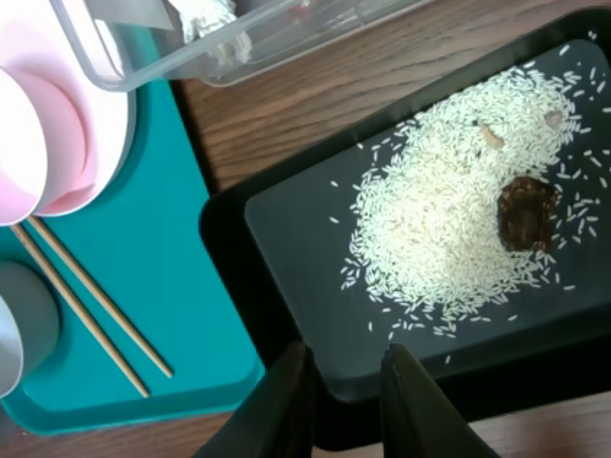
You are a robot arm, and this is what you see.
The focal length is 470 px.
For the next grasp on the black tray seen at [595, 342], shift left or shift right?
right
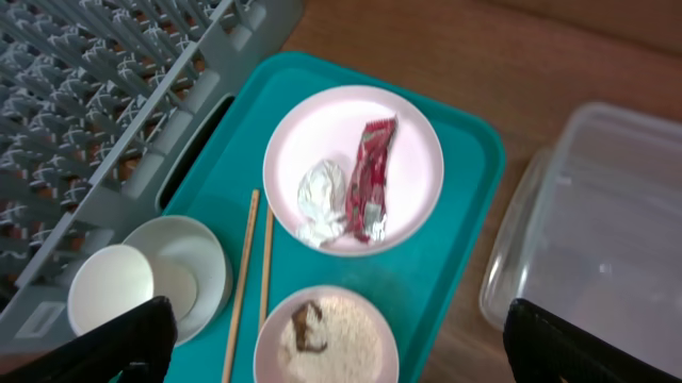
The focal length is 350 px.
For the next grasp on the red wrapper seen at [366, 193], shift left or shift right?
right
